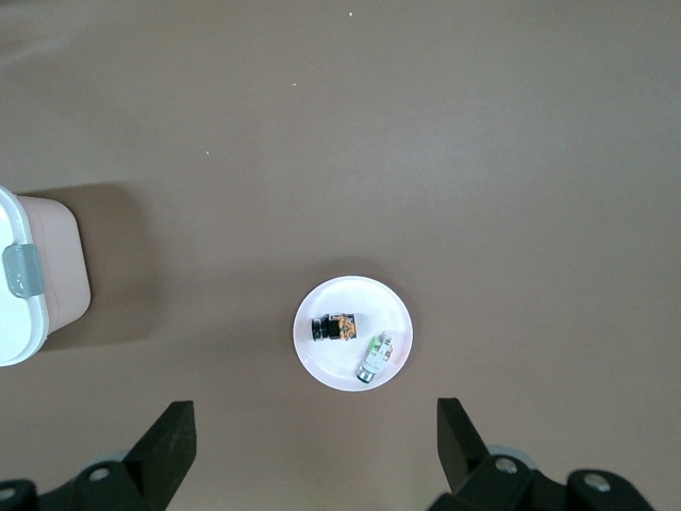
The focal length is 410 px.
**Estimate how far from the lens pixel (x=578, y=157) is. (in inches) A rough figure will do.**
about 24 in

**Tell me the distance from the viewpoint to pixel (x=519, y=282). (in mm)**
about 636 mm

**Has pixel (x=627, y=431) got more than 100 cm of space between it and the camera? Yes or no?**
no

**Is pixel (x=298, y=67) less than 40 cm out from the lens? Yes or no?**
no

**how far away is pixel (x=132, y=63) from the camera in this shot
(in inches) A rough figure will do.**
about 24 in

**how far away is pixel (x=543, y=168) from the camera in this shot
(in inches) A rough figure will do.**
about 24 in

